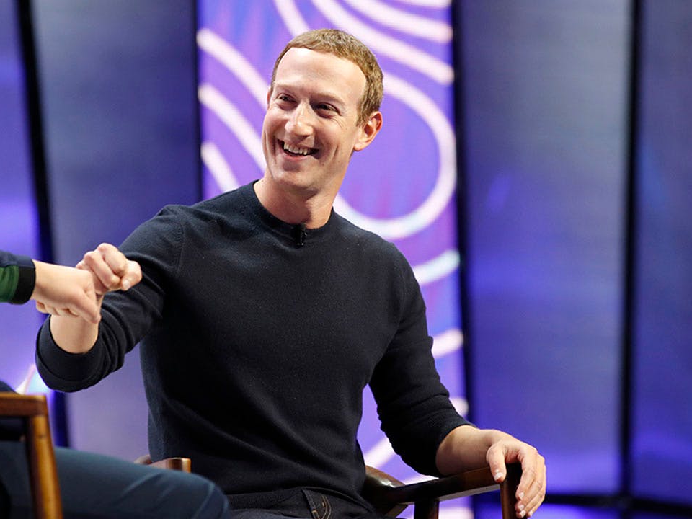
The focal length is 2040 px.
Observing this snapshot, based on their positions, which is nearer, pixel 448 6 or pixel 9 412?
pixel 9 412

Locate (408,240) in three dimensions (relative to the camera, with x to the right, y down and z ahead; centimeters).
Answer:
(25, -8, 822)

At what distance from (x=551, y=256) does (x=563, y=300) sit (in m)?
0.18

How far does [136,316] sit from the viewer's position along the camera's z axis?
404 centimetres

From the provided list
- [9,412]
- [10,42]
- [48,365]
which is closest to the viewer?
[9,412]

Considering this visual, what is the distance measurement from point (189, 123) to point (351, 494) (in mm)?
3576

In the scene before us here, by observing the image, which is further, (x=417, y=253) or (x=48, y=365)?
(x=417, y=253)

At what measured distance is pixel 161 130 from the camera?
762 centimetres

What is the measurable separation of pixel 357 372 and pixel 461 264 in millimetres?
3822

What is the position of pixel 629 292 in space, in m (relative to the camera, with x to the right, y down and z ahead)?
(1.12, 0.13, 8.06)

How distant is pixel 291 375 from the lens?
14.2ft

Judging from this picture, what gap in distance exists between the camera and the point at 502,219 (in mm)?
8195

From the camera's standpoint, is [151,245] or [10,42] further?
[10,42]

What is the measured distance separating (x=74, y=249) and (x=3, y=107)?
0.59 metres

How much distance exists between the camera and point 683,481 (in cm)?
744

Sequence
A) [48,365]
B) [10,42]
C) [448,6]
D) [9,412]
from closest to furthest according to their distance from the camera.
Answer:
[9,412]
[48,365]
[10,42]
[448,6]

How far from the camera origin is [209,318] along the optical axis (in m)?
4.23

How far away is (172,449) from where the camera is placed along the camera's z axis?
429 cm

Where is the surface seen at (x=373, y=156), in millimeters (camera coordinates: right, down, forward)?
(110, -411, 8117)

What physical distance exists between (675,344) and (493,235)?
3.32 ft

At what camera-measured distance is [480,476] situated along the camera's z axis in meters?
4.24

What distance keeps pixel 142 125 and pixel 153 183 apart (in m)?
0.22

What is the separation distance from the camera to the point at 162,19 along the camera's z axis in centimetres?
764
